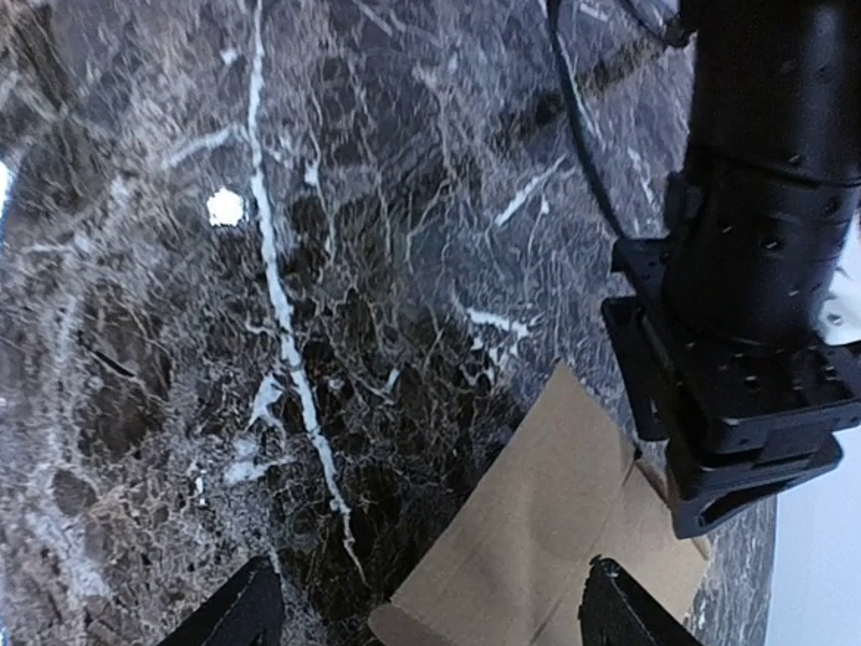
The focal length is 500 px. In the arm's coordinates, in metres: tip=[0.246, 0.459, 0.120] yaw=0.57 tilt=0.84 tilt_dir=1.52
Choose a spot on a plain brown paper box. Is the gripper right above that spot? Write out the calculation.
Plain brown paper box: pixel (490, 602)
Spot straight below the gripper: (285, 513)
Offset right in the picture ≈ 0.052 m
Offset up in the picture ≈ -0.026 m
Picture right, in the arm's axes = (cos(yaw), sin(yaw)) = (cos(0.57), sin(0.57)) = (0.842, 0.540)
Picture up, in the arm's axes = (-sin(yaw), cos(yaw)) = (-0.540, 0.842)
Move = offset right · picture right + offset up · picture up = 0.052 · (0.842, 0.540) + (-0.026) · (-0.540, 0.842) = (0.058, 0.006) m
Goal = tip + move = (0.246, 0.459) + (0.058, 0.006) = (0.304, 0.465) m
Length of the move = √(0.058² + 0.006²) = 0.058 m
Lined up (within 0.02 m)? 0.058 ≥ 0.02, so no
